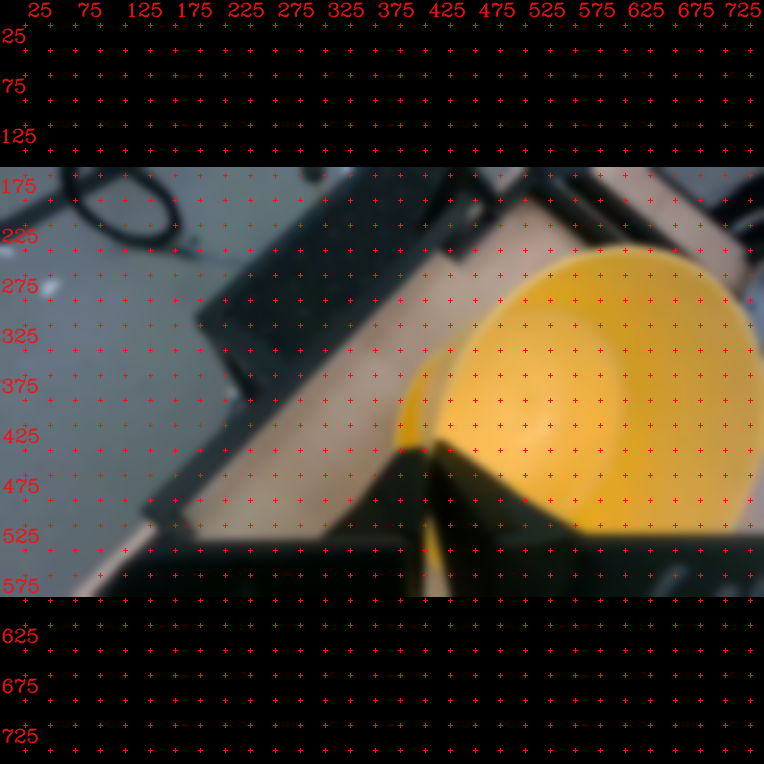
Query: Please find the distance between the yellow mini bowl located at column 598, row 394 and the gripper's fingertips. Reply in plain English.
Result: 9.4 centimetres from the fingertips.
